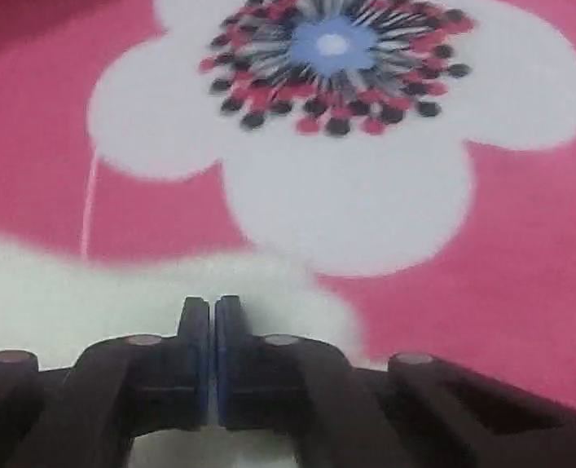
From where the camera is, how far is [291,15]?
1.006ft

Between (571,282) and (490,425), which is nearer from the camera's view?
(490,425)

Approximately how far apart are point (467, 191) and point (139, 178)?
140mm

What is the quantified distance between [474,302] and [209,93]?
0.16 meters

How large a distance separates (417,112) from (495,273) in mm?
84

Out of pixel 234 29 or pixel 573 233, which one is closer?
pixel 573 233

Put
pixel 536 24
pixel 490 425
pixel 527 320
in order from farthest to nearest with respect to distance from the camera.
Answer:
pixel 536 24 > pixel 527 320 > pixel 490 425

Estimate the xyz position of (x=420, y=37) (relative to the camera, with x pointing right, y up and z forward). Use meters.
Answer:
(0.067, 0.094, 0.281)

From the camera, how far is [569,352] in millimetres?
181

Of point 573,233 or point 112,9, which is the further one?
point 112,9

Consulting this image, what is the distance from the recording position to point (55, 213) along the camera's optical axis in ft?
0.86

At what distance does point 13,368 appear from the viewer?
80 millimetres

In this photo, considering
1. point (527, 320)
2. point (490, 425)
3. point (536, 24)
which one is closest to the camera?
point (490, 425)

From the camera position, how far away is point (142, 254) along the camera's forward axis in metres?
0.24

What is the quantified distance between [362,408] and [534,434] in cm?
2.3

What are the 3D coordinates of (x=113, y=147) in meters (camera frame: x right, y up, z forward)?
(-0.082, 0.040, 0.278)

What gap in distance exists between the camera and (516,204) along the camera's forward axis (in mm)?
218

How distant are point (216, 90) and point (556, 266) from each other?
0.575ft

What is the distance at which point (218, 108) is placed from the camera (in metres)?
0.28

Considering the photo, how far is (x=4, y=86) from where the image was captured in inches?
12.68

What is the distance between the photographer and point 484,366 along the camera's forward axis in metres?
0.18

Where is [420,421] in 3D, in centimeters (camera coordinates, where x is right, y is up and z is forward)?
(1.8, -2.5, 7.8)

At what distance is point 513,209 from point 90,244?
0.17 metres
